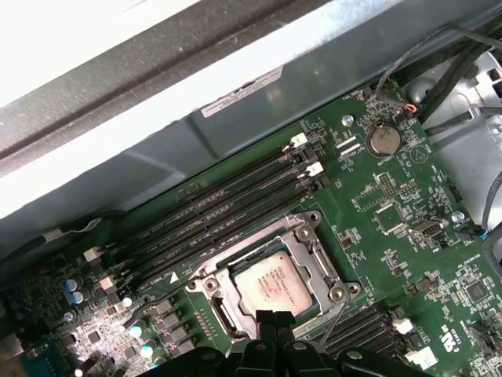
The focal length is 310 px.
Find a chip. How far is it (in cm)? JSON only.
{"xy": [271, 286], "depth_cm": 20.1}
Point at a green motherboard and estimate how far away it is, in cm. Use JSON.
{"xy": [337, 220], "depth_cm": 21.1}
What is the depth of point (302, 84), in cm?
13.5
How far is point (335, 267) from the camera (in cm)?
21.1
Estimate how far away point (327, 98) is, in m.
0.200
